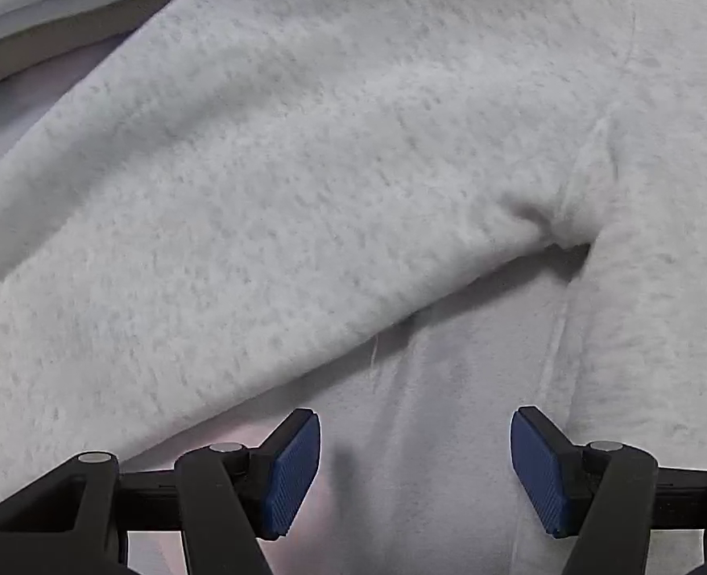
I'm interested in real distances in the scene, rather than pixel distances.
the point at column 175, row 38 to the point at column 505, row 471 dist ... 18.4 centimeters.
the point at column 610, row 211 depth ... 16.6 centimeters.
farthest of the point at column 505, row 471 and the point at column 175, row 38 ... The point at column 175, row 38.
